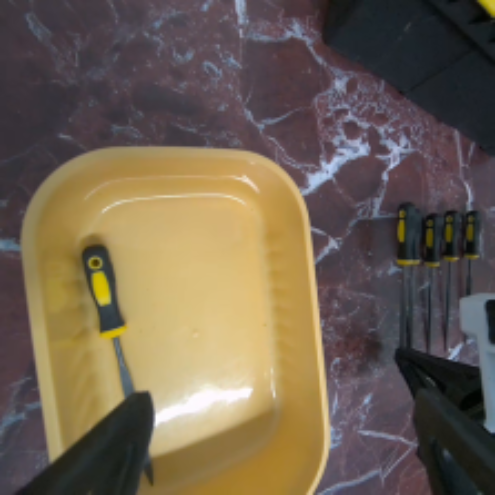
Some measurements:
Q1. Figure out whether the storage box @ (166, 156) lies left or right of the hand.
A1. left

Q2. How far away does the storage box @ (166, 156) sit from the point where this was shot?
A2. ~16.3 centimetres

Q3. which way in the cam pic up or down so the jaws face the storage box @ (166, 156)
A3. up

